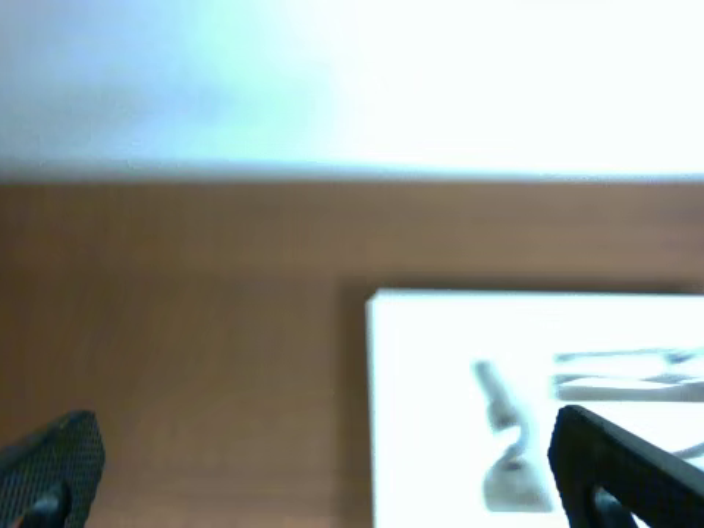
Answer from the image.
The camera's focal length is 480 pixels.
<question>How much further away from here is the spot at (584, 198) than the spot at (181, 151)?</question>
<answer>The spot at (584, 198) sits 103 millimetres further back.</answer>
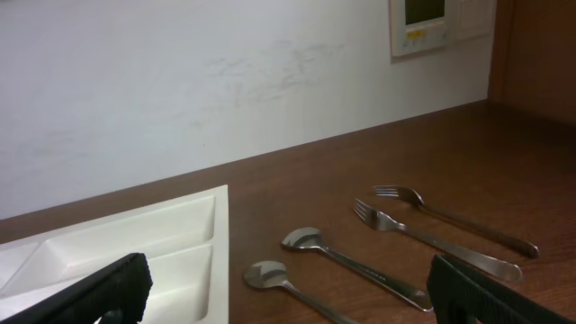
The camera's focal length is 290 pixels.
<question>How much further away from here is the spot at (350, 112) than the spot at (464, 256)?</question>
<answer>The spot at (350, 112) sits 339 millimetres further back.</answer>
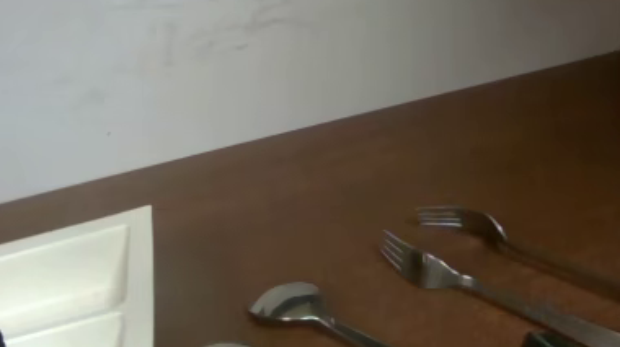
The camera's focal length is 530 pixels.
<question>How much further away from here is the spot at (162, 150) than the spot at (131, 277)?</question>
<answer>The spot at (162, 150) sits 271 millimetres further back.</answer>
